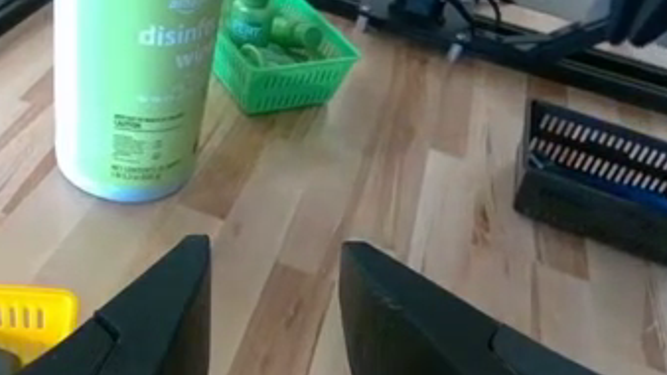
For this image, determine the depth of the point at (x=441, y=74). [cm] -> 71.2cm.
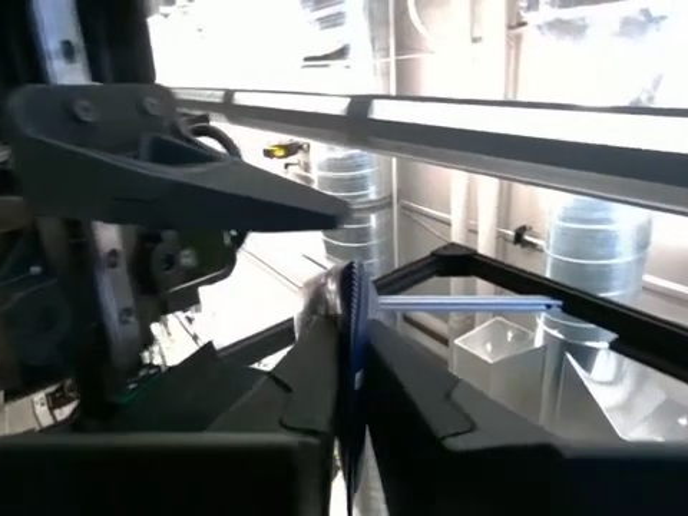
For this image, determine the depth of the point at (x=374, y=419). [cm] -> 8.5cm.
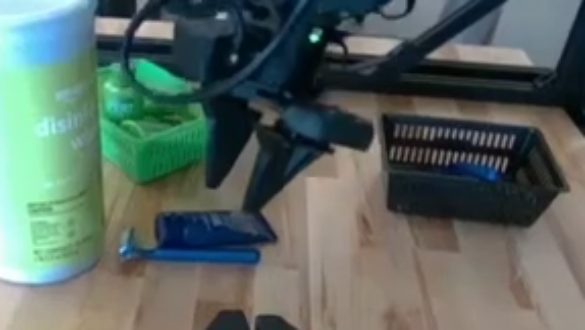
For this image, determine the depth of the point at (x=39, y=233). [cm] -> 46.6cm.
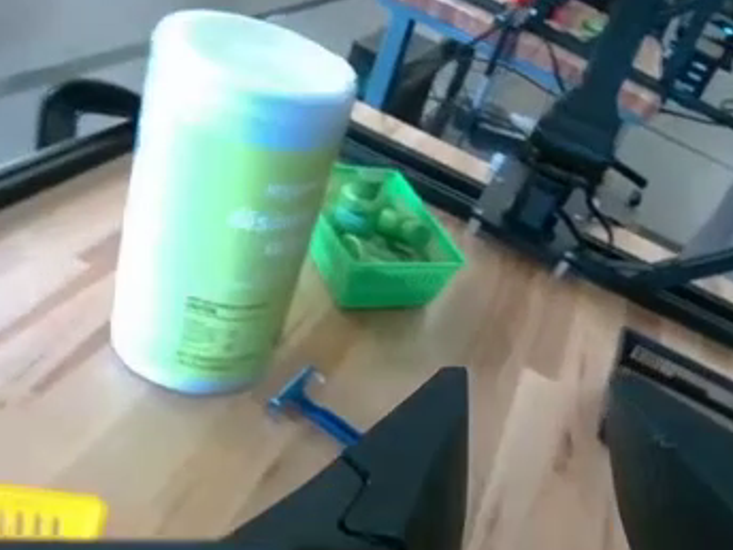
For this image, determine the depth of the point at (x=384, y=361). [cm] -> 54.4cm.
